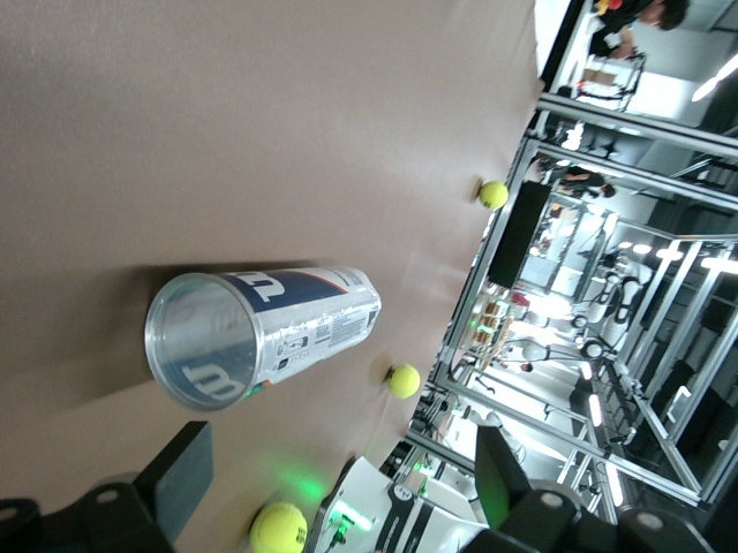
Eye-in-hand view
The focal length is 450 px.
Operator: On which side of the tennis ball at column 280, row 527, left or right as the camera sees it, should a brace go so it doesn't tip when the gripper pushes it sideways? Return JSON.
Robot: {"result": "left"}
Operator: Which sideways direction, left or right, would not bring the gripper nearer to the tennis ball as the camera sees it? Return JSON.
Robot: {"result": "right"}
